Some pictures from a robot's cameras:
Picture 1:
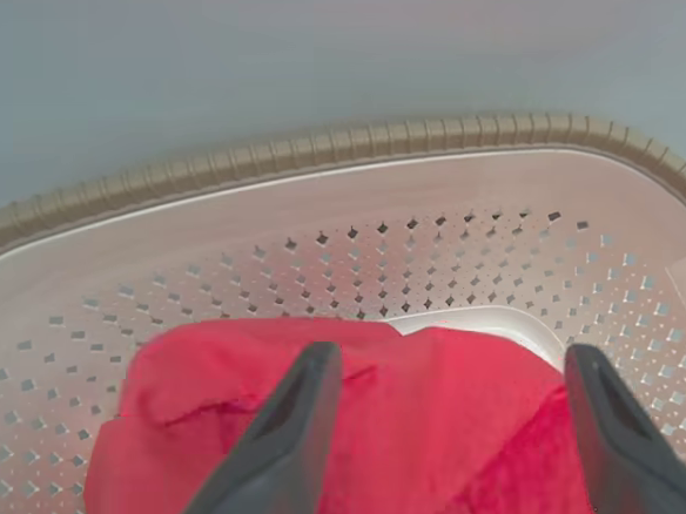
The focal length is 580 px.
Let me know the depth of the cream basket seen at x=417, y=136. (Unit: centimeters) 20.9
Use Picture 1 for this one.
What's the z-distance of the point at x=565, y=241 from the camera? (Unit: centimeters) 22.9
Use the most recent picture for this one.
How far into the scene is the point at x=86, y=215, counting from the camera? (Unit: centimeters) 20.3
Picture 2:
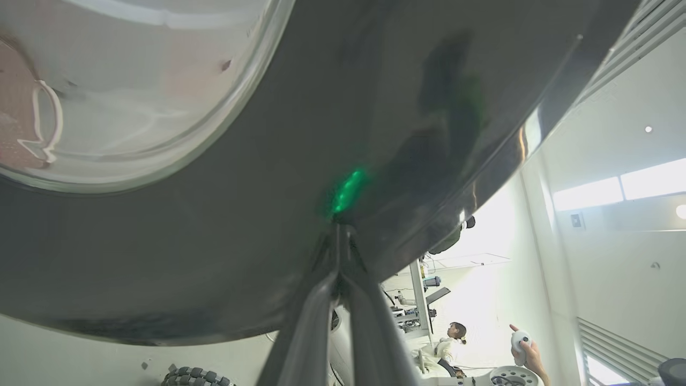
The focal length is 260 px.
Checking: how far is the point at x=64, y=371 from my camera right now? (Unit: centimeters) 42.3
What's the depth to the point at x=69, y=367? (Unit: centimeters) 43.3
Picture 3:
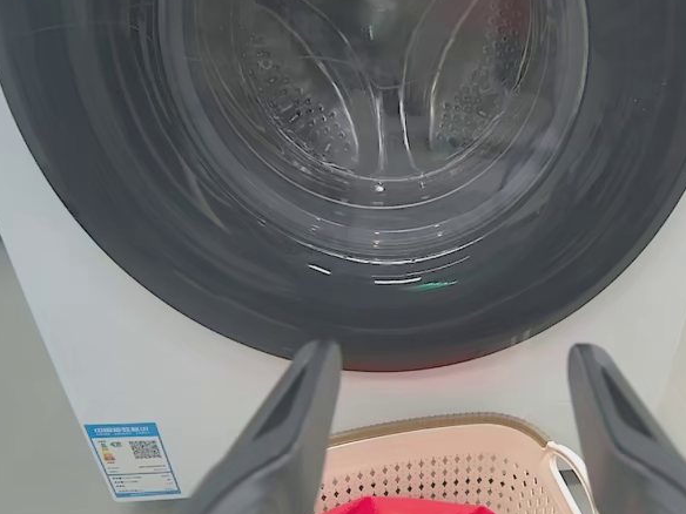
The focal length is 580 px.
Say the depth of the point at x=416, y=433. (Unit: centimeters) 55.3
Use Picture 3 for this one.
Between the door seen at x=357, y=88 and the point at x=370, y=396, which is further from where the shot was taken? point at x=370, y=396
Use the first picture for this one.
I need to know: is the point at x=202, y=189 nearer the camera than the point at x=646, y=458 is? no
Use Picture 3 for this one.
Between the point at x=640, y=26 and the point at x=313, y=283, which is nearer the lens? point at x=640, y=26
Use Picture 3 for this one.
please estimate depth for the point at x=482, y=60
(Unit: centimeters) 44.1
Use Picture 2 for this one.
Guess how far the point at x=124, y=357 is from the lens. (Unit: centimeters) 53.5
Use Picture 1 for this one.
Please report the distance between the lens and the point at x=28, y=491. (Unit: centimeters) 22.6
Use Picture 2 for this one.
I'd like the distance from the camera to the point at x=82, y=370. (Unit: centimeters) 45.0
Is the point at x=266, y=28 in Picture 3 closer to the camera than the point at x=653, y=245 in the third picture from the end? no
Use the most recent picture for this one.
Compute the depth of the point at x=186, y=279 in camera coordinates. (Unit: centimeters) 46.7
